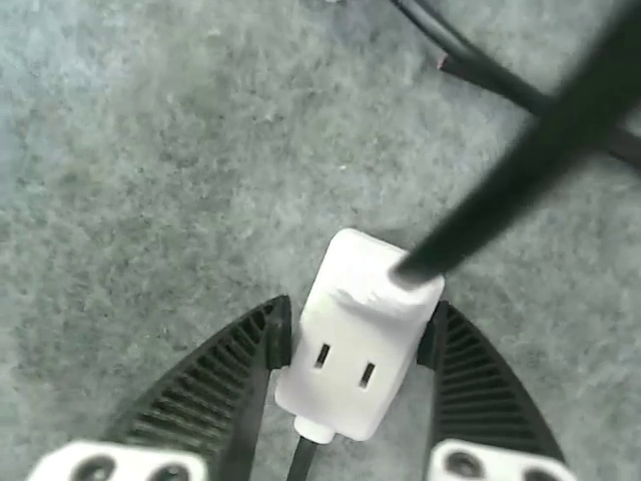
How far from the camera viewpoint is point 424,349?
0.112 meters

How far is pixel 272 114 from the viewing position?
126 millimetres

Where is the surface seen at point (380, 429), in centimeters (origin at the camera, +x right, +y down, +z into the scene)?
(1.5, 5.5, 13.3)

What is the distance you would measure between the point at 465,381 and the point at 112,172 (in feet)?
0.361

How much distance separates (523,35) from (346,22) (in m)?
0.047

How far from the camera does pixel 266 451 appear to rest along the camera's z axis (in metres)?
0.136

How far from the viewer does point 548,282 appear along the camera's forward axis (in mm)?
124

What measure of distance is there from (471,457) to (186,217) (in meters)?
0.096

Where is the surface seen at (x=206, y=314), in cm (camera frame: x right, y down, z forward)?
(-3.6, 2.2, 13.4)

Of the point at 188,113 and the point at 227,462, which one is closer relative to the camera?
the point at 227,462

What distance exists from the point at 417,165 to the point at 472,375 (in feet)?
0.187

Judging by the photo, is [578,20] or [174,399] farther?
[578,20]

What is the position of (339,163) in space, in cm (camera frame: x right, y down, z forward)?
(0.2, -2.1, 12.6)

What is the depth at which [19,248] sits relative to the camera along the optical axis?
0.447ft

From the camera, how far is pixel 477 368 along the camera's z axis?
3.85 inches

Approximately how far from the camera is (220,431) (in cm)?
8.2

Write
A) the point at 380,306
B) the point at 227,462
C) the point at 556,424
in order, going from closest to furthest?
1. the point at 227,462
2. the point at 380,306
3. the point at 556,424

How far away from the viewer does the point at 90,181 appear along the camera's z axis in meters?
0.132

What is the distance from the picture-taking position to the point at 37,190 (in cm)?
13.4

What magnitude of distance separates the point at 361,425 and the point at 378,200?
0.059m

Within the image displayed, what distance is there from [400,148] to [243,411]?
7.7 centimetres

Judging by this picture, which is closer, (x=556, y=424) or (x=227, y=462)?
(x=227, y=462)

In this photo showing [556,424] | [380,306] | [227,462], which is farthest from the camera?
[556,424]
